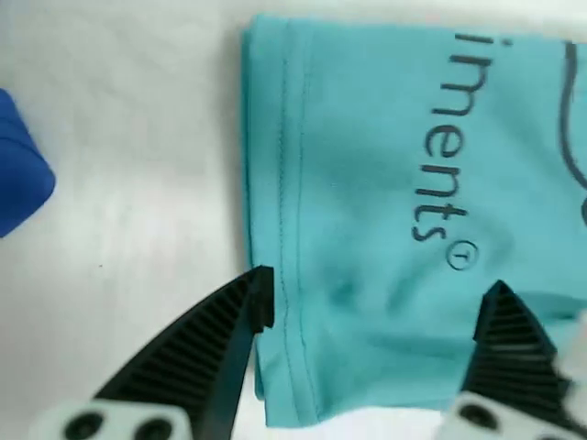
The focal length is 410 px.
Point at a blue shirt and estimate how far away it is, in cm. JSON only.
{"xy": [18, 182], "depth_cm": 12.7}
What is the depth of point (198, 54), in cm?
13.2
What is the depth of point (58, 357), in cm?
17.3
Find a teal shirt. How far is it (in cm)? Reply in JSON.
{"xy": [367, 182], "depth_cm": 14.9}
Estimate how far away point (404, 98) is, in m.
0.138
